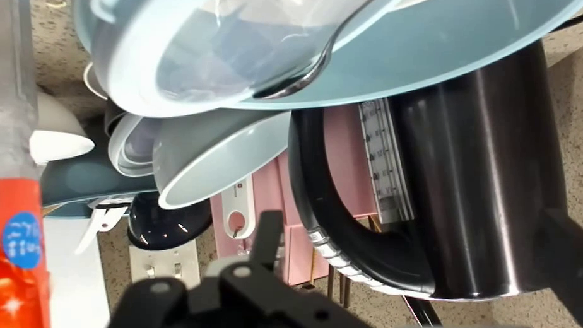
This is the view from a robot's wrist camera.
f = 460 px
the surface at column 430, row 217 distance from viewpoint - 32.4 centimeters.
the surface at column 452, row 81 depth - 33.4 centimeters.
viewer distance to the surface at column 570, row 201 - 59.3 centimeters.
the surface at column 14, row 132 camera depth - 17.7 centimeters.
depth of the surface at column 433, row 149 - 33.2 centimeters.
